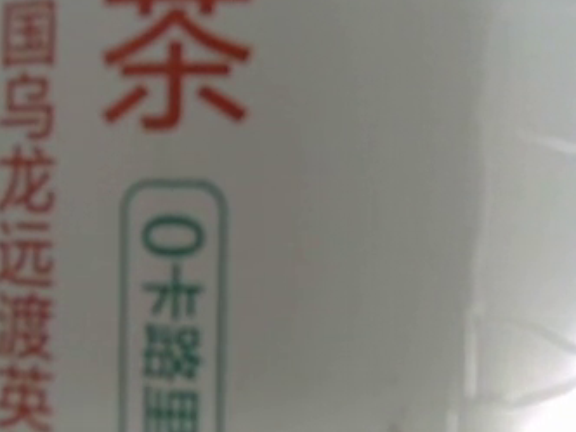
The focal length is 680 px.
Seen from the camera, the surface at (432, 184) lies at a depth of 4.5 cm.
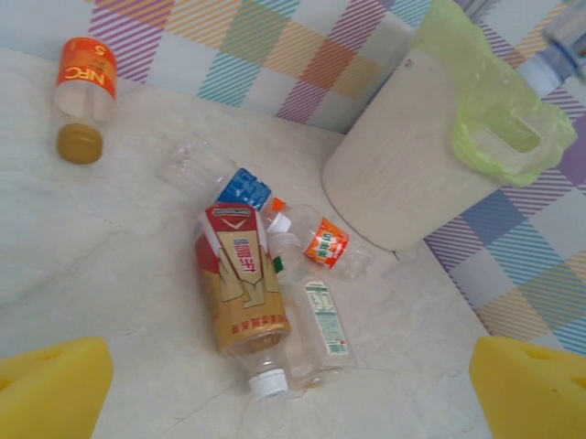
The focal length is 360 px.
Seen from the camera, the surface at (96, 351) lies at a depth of 8.7 cm.
